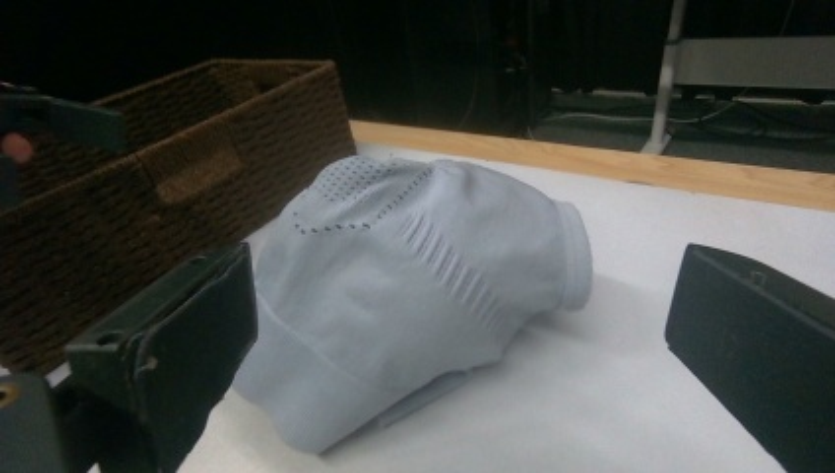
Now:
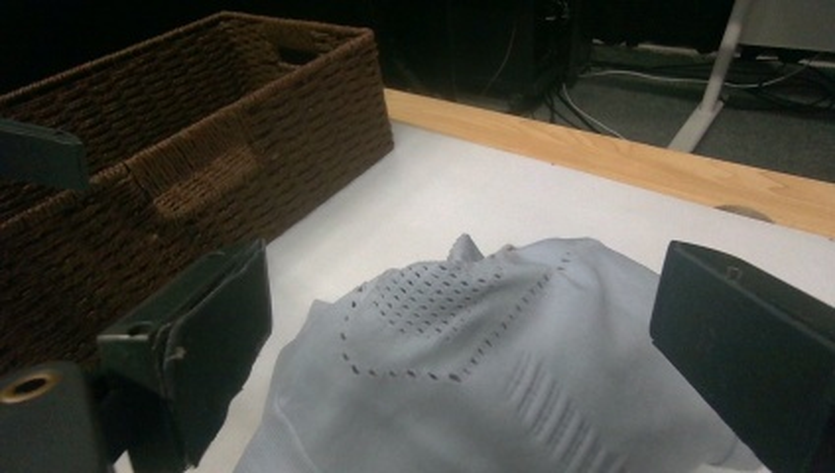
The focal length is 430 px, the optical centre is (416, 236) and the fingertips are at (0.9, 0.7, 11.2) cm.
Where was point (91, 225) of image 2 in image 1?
[107, 203]
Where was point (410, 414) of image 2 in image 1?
[340, 257]
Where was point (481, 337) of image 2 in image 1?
[384, 203]
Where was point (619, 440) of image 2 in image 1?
[476, 260]
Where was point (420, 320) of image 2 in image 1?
[343, 192]
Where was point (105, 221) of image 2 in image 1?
[118, 200]
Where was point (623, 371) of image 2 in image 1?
[478, 220]
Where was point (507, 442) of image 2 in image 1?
[401, 263]
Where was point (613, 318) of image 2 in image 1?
[475, 193]
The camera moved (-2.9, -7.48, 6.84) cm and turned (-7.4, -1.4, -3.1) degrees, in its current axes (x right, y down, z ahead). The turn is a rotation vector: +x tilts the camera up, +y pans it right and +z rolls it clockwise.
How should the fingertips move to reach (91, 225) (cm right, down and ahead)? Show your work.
Match in image 1: (107, 203)
Lens distortion: small
With the camera's turn undone = (107, 203) rotated by (7.4, 1.4, 3.1) degrees = (120, 131)
Disparity in y = 131 - 225 = -94 px
Pixels from centre = 131 - 236 = -105 px
Depth = (focal length × move down - pixels from centre × move ahead) / disparity = (430 × (-7.48) - (-105) × 6.84) / (-94) = (-3216.4 - (-718.2)) / (-94) = -2498.2 / (-94) = 26.6 cm
Right of the camera ≈ -20.4 cm
Down from the camera ≈ -0.7 cm
From the fingertips = (right, down, depth) - fingertips = (-20.4, -0.7, 26.6) - (0.9, 0.7, 11.2) = (-21.3, -1.4, 15.4) cm
Between the fingers? no
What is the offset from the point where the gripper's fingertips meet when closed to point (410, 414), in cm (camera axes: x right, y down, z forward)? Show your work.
Match in image 1: (340, 257)
Lens distortion: small
With the camera's turn undone = (340, 257) rotated by (7.4, 1.4, 3.1) degrees = (351, 198)
Disparity in y = 198 - 414 = -216 px
Pixels from centre = 198 - 236 = -38 px
Depth = (focal length × move down - pixels from centre × move ahead) / disparity = (430 × (-7.48) - (-38) × 6.84) / (-216) = (-3216.4 - (-259.92)) / (-216) = -2956.48 / (-216) = 13.7 cm
Right of the camera = (x - centre x) × depth / focal length = (410 - 416) × 13.7 / 430 = -0.2 cm
Down from the camera = (y - centre y) × depth / focal length = (414 - 236) × 13.7 / 430 = 5.7 cm
From the fingertips = (right, down, depth) - fingertips = (-0.2, 5.7, 13.7) - (0.9, 0.7, 11.2) = (-1.1, 5.0, 2.5) cm
Between the fingers? no
